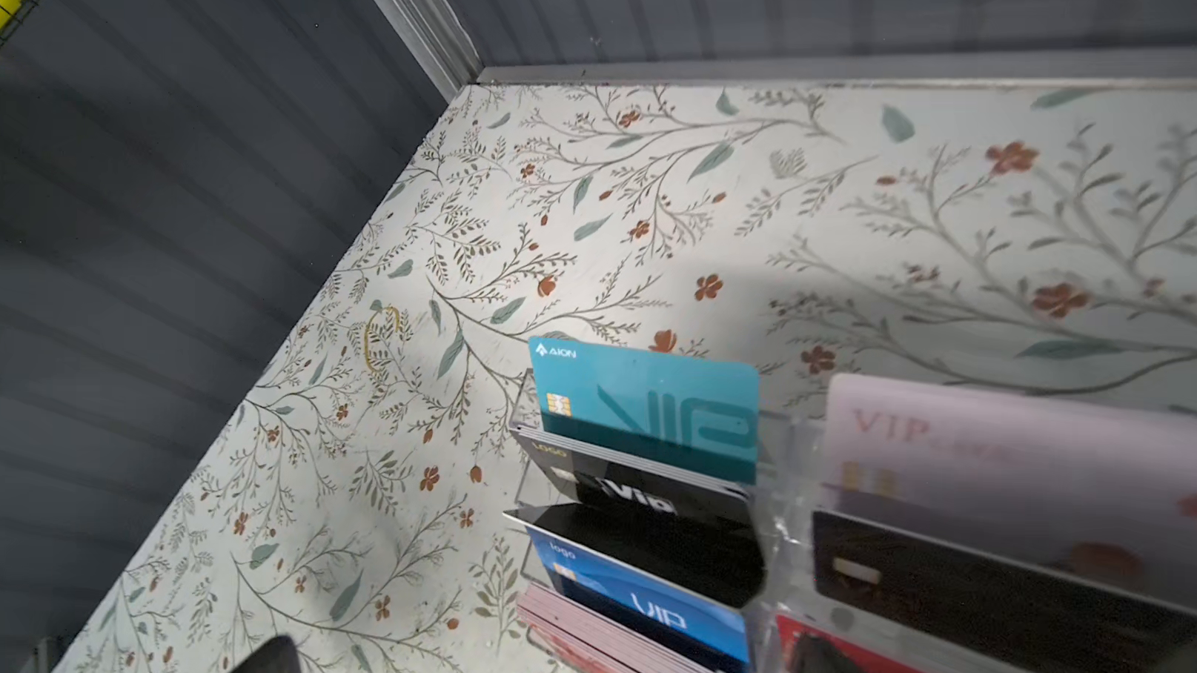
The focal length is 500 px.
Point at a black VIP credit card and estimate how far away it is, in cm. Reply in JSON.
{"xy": [611, 485], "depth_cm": 18.5}
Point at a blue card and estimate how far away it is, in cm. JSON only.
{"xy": [665, 408], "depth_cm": 16.7}
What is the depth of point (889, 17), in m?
0.304
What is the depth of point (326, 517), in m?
0.376
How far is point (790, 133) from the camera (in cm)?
30.7
